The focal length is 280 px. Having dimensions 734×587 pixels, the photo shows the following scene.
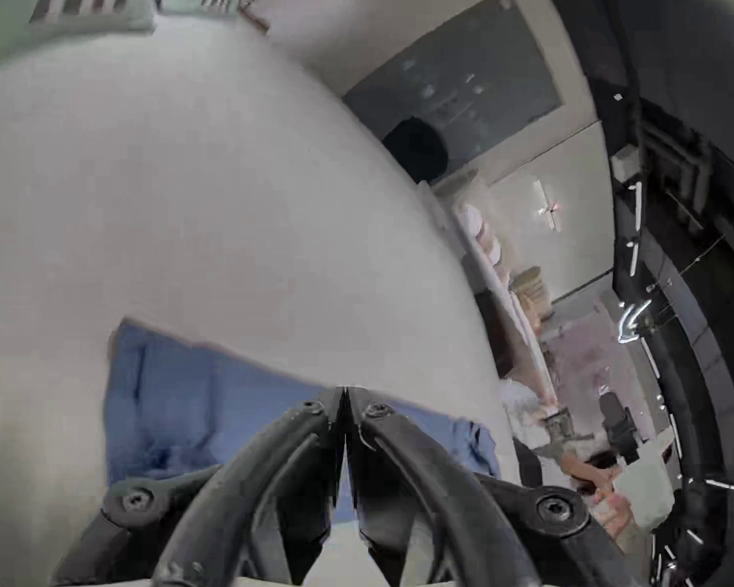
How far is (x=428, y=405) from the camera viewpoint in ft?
1.535

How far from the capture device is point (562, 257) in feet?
13.556

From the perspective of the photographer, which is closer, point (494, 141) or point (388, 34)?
point (388, 34)

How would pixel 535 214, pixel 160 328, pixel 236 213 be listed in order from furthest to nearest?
pixel 535 214, pixel 236 213, pixel 160 328

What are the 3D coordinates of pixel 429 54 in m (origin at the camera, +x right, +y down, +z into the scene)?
(0.614, -2.166, 1.950)

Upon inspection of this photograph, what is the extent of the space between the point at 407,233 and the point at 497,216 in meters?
2.980

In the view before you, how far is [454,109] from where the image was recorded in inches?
94.14

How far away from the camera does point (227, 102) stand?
0.355 meters

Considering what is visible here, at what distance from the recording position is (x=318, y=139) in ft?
1.923

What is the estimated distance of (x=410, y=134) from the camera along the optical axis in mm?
1799

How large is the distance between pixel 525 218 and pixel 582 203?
3.351ft

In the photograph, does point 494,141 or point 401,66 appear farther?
point 494,141

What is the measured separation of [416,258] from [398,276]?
192mm

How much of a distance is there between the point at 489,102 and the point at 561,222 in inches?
89.64

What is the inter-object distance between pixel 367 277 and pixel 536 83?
10.547 ft

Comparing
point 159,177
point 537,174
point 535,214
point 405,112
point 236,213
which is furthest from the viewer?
point 535,214

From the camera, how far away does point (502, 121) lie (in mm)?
2473

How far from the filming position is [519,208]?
3.376 m

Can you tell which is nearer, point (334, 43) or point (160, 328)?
point (160, 328)

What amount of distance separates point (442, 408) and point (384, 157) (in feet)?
3.231

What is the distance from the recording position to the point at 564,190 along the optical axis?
313.2cm

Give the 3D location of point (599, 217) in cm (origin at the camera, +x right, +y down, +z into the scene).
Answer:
(372.8, -111.0, 346.2)

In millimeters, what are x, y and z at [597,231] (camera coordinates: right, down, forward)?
(3868, -934, 3688)
